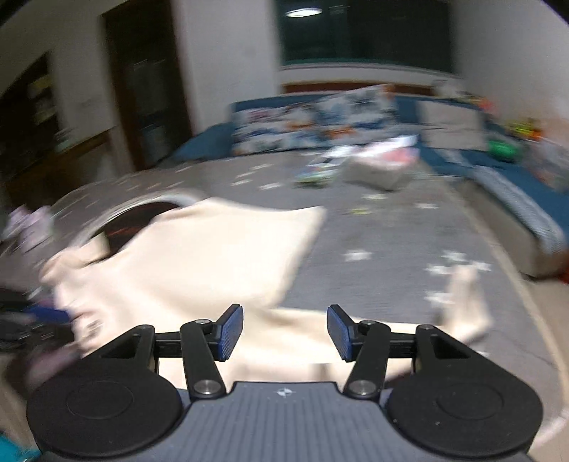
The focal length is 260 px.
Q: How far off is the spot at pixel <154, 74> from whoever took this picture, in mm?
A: about 3012 millimeters
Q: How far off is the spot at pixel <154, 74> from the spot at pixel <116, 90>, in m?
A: about 1.558 meters
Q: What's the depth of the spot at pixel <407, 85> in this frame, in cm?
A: about 197.7 centimeters
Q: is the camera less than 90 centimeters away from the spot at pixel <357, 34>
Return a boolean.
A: false
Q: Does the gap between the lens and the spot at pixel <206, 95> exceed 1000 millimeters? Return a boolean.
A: true
